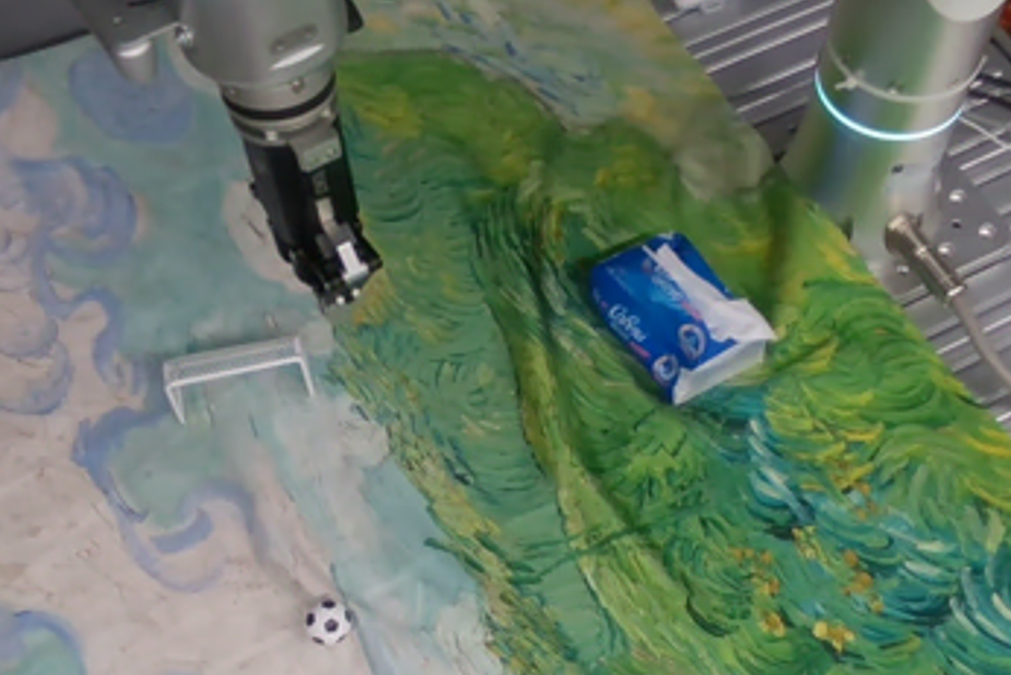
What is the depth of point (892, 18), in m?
0.990
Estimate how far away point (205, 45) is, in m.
0.741
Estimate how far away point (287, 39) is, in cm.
73.8
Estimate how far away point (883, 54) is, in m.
1.018
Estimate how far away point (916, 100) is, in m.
1.048
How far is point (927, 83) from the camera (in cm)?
103.1
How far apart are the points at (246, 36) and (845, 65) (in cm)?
51.9
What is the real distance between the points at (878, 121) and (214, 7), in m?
0.567
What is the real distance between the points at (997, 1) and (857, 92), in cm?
12.5
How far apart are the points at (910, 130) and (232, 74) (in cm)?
57.2
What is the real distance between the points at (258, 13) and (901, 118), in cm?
55.7
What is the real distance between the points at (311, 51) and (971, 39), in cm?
51.9
